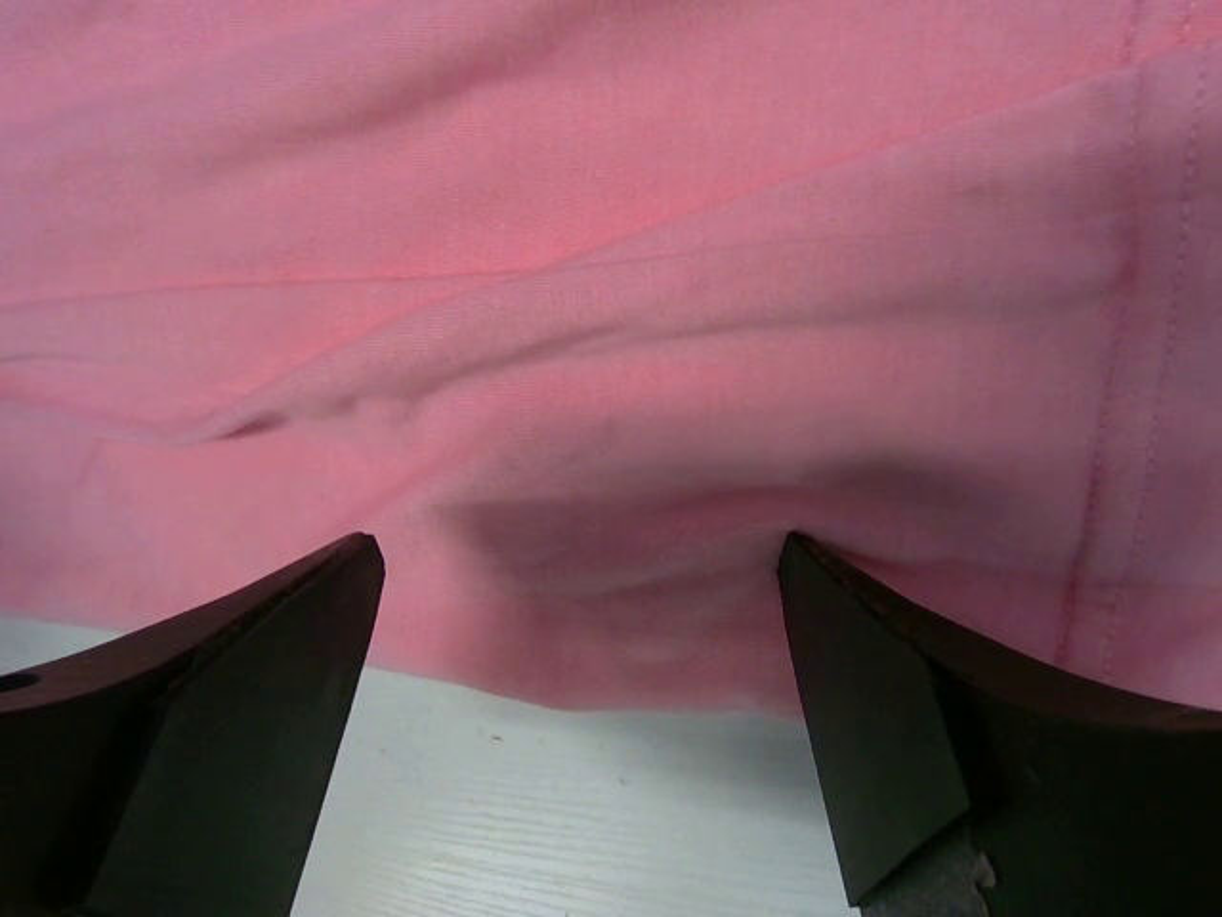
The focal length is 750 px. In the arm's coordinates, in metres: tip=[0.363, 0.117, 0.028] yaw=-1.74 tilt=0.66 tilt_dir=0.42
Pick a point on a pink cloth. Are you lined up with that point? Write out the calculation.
Pink cloth: at (611, 230)
Going straight down, the gripper lands at: (605, 529)
Error right in the image ≈ 0.001 m
Error up in the image ≈ 0.061 m
Image right, in the arm's axes = (cos(yaw), sin(yaw)) = (cos(-1.74), sin(-1.74)) = (-0.168, -0.986)
Image up, in the arm's axes = (-sin(yaw), cos(yaw)) = (0.986, -0.168)
Move = error right × image right + error up × image up = 0.001 × (-0.168, -0.986) + 0.061 × (0.986, -0.168) = (0.060, -0.011) m
New position = tip + move = (0.363, 0.117) + (0.060, -0.011) = (0.423, 0.106) m
Distance to move = √(0.060² + (-0.011)²) = 0.061 m
Lined up (within 0.02 m)? 0.061 ≥ 0.02, so no
